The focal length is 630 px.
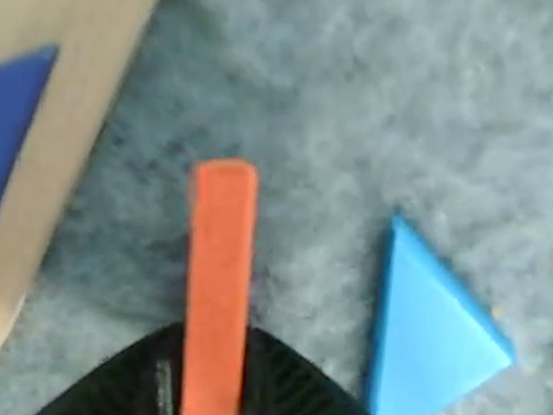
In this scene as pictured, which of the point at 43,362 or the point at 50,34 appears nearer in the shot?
the point at 50,34

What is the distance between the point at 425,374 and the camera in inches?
4.63

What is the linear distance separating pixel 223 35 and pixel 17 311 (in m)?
0.060

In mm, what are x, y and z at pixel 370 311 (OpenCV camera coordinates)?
(18, 20, 122)

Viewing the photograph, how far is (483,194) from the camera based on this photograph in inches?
4.54

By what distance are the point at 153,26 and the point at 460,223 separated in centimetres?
6.4

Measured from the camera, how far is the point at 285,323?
123 mm

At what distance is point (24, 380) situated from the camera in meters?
0.124

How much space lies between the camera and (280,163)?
0.112 m

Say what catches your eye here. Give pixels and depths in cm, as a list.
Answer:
- light blue triangle (426, 325): 11.4 cm

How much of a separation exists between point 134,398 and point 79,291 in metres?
0.029

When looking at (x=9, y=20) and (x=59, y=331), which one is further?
(x=59, y=331)

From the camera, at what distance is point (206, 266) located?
0.097 meters

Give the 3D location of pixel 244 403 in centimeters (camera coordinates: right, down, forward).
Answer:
(-0.5, 3.4, 10.9)

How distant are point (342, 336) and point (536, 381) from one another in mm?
40

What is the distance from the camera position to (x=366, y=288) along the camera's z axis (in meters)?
0.121

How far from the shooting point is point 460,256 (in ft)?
0.390
